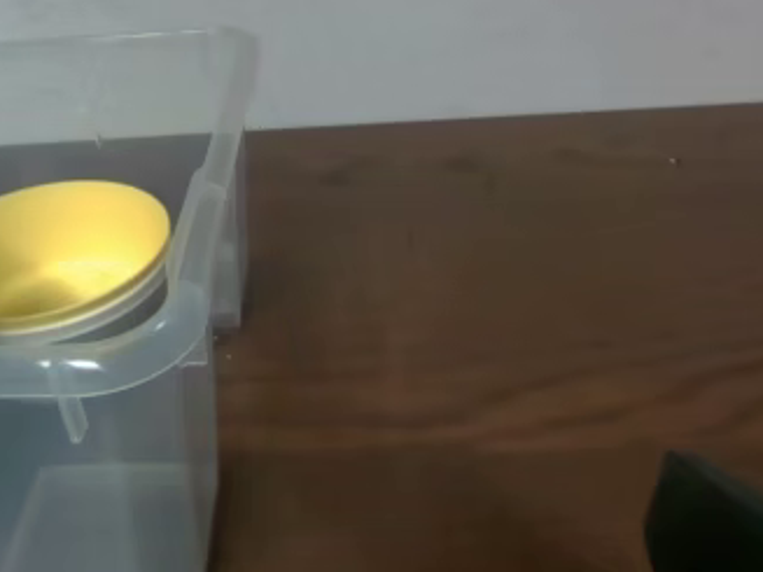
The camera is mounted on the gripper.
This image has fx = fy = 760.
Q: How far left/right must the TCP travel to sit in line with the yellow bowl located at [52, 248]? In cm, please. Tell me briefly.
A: Around 11.9 centimeters to the left.
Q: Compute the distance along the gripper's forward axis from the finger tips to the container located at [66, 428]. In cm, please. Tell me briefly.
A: 8.2 centimeters forward.
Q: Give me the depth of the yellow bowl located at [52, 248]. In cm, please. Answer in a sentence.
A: The depth is 39.8 centimeters.
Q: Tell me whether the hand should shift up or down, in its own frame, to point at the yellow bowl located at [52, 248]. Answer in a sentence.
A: You'd move down.
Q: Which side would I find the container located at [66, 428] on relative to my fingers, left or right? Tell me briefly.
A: Left.
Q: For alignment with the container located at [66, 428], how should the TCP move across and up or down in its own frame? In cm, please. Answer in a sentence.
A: It's 5.4 centimeters to the left and 5.5 centimeters down in the gripper's frame.
